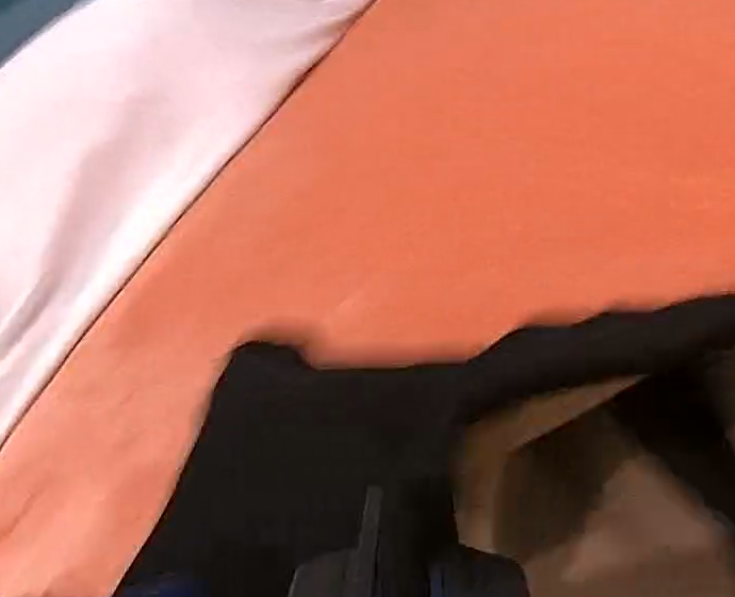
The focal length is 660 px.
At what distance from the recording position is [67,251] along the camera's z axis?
0.826m

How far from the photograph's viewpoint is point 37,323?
2.469ft

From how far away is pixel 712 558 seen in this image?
13.9cm

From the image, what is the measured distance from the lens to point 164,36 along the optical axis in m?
1.073

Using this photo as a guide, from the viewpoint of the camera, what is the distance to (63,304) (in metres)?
0.774

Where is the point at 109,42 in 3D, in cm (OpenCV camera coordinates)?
(-45.0, -44.3, 102.1)

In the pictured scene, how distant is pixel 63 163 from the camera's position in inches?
34.96

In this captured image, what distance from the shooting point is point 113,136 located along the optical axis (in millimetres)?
939

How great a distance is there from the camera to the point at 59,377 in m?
0.679

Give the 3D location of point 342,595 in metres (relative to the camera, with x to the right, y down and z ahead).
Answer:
(-0.004, 0.042, 0.087)

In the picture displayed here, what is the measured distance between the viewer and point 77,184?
34.58 inches

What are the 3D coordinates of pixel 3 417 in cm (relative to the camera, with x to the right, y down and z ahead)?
(-42.6, 13.2, 67.9)
